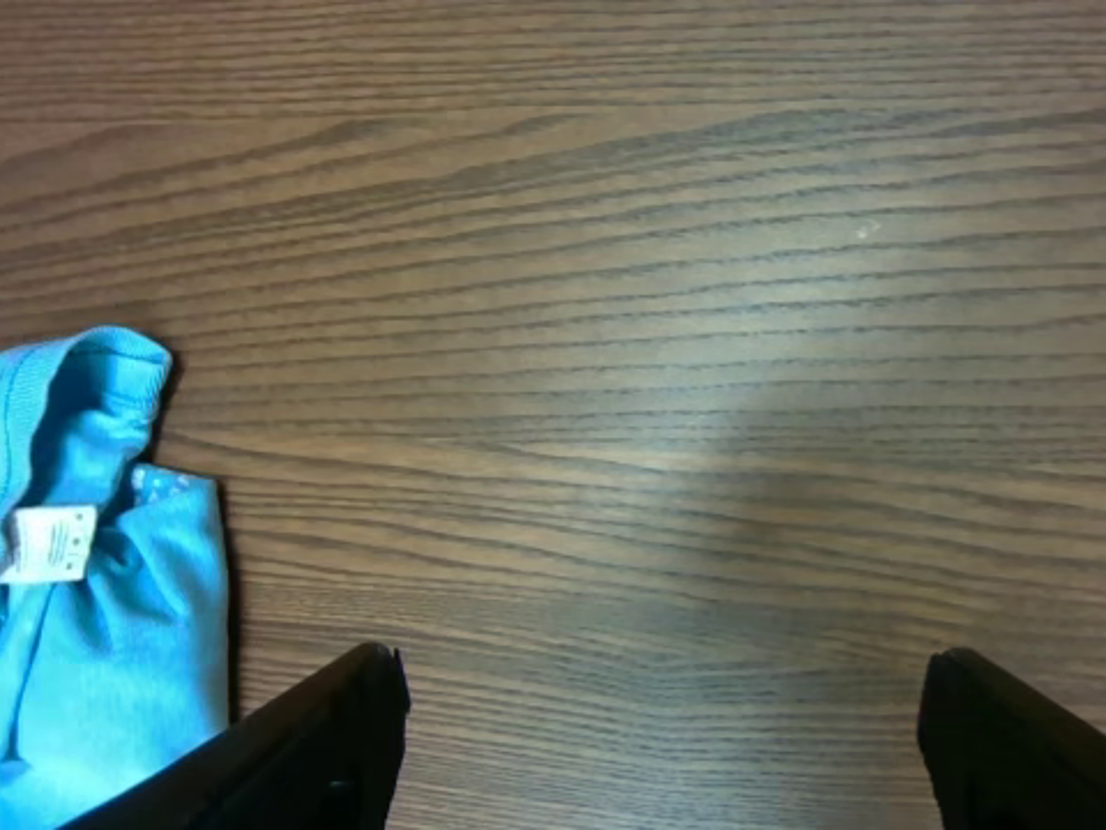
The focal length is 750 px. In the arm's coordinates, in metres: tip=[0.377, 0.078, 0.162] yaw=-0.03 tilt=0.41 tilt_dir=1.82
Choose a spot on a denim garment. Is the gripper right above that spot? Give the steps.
Denim garment: pixel (77, 665)
Spot straight below the gripper: (719, 496)
Error right in the picture ≈ -0.228 m
Error up in the picture ≈ -0.063 m
Picture right, in the arm's axes = (cos(yaw), sin(yaw)) = (cos(-0.03), sin(-0.03)) = (1.000, -0.030)
Picture up, in the arm's axes = (-sin(yaw), cos(yaw)) = (0.030, 1.000)
Move = error right × picture right + error up × picture up = -0.228 × (1.000, -0.030) + (-0.063) × (0.030, 1.000) = (-0.230, -0.056) m
New position = tip + move = (0.377, 0.078) + (-0.230, -0.056) = (0.147, 0.022) m
Length of the move = √((-0.230)² + (-0.056)²) = 0.237 m
Lined up (within 0.02 m)? 0.237 ≥ 0.02, so no
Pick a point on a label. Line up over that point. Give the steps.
Label: pixel (51, 529)
Spot straight below the gripper: (719, 496)
Error right in the picture ≈ -0.234 m
Error up in the picture ≈ -0.014 m
Picture right, in the arm's axes = (cos(yaw), sin(yaw)) = (cos(-0.03), sin(-0.03)) = (1.000, -0.030)
Picture up, in the arm's axes = (-sin(yaw), cos(yaw)) = (0.030, 1.000)
Move = error right × picture right + error up × picture up = -0.234 × (1.000, -0.030) + (-0.014) × (0.030, 1.000) = (-0.234, -0.007) m
New position = tip + move = (0.377, 0.078) + (-0.234, -0.007) = (0.143, 0.071) m
Length of the move = √((-0.234)² + (-0.007)²) = 0.234 m
Lined up to begin with (within 0.02 m)? 0.234 ≥ 0.02, so no
